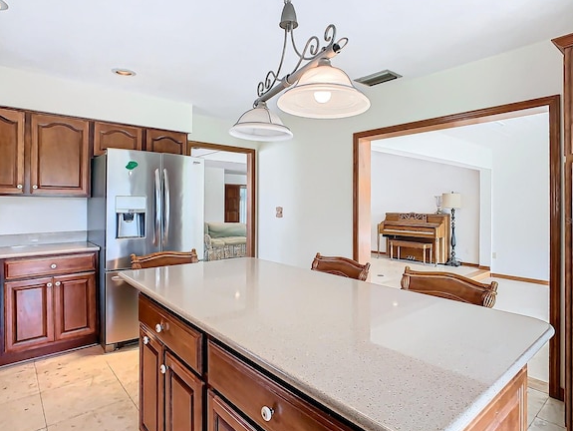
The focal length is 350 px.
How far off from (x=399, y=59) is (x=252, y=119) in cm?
145

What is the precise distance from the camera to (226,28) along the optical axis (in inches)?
85.5

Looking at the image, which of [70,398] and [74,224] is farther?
[74,224]

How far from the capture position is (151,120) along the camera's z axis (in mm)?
3554

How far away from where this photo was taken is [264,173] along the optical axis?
187 inches

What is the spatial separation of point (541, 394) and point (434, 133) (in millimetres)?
3937

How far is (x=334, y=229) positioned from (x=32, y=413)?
2871mm

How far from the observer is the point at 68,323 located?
2943mm

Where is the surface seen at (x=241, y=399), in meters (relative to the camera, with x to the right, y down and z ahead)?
(-0.13, 0.53, 1.00)

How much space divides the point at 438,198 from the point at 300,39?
6.89 metres

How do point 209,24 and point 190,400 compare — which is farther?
point 209,24

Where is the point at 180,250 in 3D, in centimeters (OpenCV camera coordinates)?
(-104, 35, 342)

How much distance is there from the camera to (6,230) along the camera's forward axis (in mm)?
3085

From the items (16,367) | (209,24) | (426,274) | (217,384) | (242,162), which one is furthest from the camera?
(242,162)

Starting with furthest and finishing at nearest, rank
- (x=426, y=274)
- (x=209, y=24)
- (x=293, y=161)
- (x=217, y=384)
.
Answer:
(x=293, y=161) → (x=209, y=24) → (x=426, y=274) → (x=217, y=384)

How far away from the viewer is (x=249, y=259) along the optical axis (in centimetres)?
241

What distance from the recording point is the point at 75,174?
3133 millimetres

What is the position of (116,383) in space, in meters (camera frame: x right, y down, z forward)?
(-1.25, 1.23, 2.51)

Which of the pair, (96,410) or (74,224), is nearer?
(96,410)

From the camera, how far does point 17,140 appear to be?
2862 millimetres

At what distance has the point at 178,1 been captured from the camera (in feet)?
6.20

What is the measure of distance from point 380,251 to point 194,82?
7.45 m

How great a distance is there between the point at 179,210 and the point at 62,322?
4.50ft
